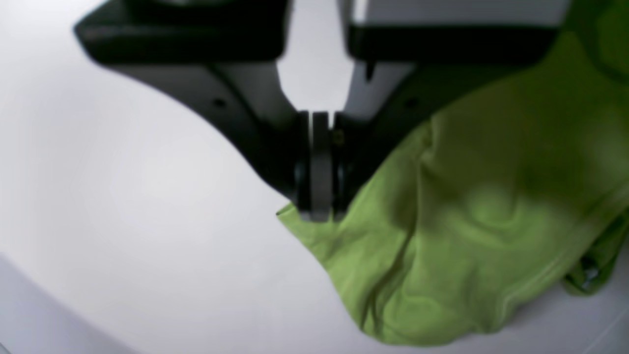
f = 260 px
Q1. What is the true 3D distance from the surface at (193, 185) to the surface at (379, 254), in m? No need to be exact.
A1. About 0.15m, straight-line.

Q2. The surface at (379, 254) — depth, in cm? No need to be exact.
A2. About 20cm from the camera.

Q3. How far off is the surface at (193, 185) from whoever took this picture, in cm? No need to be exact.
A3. I'd estimate 21cm.

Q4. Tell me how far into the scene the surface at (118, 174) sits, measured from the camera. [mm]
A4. I'd say 207mm.

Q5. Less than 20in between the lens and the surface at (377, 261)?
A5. yes

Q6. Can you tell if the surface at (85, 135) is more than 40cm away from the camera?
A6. no

